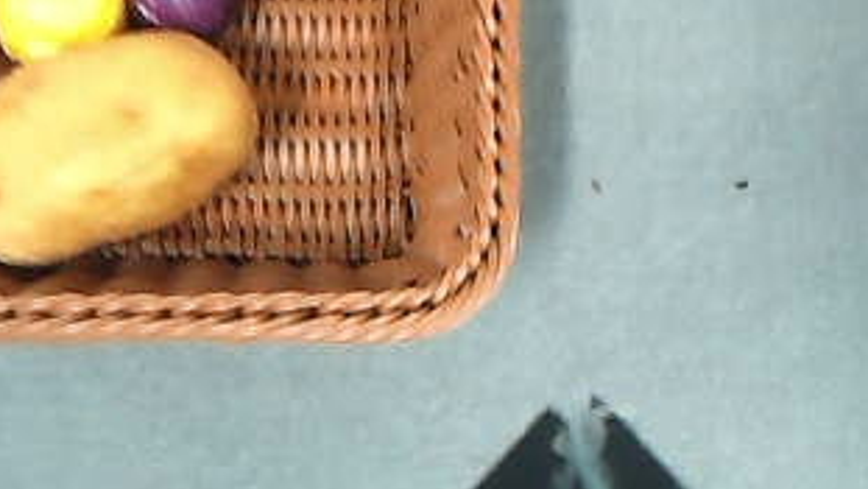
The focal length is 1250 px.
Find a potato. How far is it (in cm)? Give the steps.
Pixel: (96, 143)
Edge pixels: (67, 51), (127, 237)
Apparent size = sqrt((127 - 67)^2 + (237 - 51)^2) = 195 px
True size ≈ 5.7 cm
Distance from the camera = focal length * true size / apparent size = 1250 * 5.7 / 195 = 36.5 cm
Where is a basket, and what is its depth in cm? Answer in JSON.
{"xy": [367, 227], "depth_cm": 42.6}
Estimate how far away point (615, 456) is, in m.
0.115
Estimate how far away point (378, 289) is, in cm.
37.0
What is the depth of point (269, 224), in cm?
42.3
